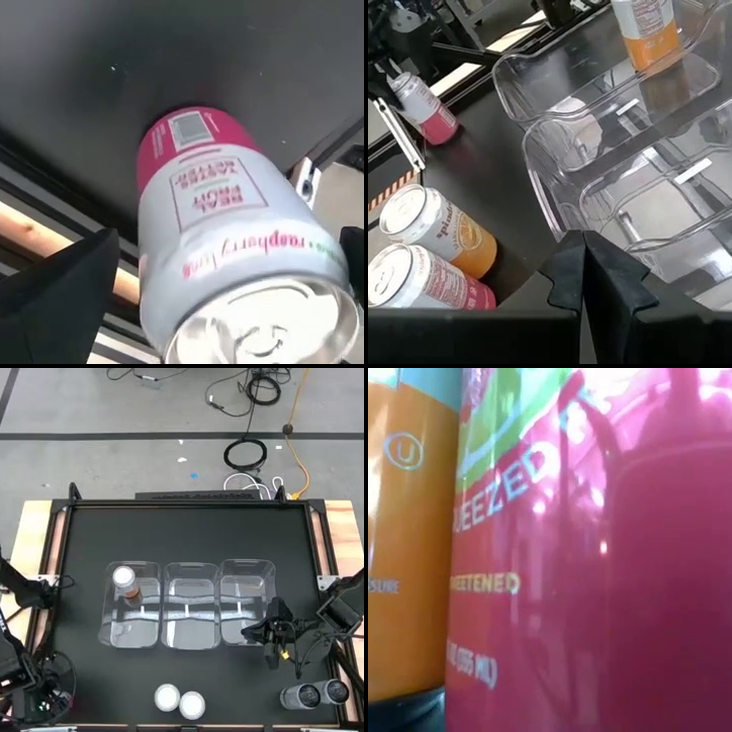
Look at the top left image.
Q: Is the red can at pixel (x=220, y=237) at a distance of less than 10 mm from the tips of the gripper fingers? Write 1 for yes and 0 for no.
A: 0
